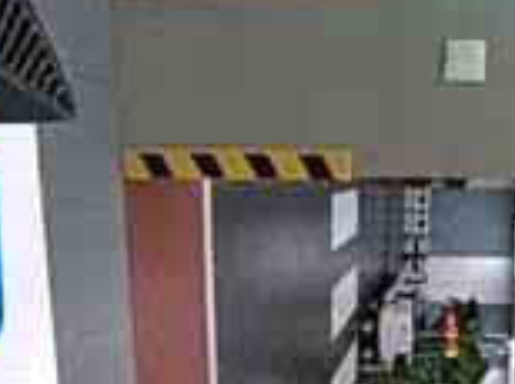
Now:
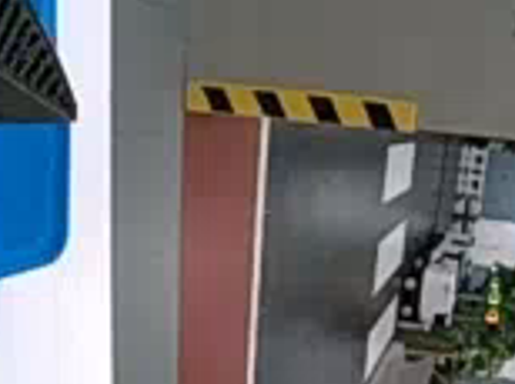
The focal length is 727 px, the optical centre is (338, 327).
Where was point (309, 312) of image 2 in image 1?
[268, 365]
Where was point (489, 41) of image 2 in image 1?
[414, 88]
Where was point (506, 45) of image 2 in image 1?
[430, 89]
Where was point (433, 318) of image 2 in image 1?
[393, 359]
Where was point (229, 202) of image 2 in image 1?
[177, 264]
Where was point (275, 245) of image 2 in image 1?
[228, 302]
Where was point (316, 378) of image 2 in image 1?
out of view
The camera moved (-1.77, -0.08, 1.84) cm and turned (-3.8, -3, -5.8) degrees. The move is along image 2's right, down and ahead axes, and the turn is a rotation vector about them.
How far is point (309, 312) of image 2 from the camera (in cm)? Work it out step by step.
Same point in image 1: (268, 365)
Lens distortion: small
With the camera's turn undone = (268, 365) rotated by (3.8, 3, 5.8) degrees = (305, 311)
Disparity in x = 305 - 309 = -4 px, too small to triangulate
Depth by eye ≈ 481.3 cm
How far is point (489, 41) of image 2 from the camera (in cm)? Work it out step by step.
Same point in image 1: (414, 88)
Lens distortion: small
With the camera's turn undone = (414, 88) rotated by (3.8, 3, 5.8) degrees = (482, 42)
Disparity in x = 482 - 489 = -7 px, too small to triangulate
Depth by eye ≈ 221.9 cm
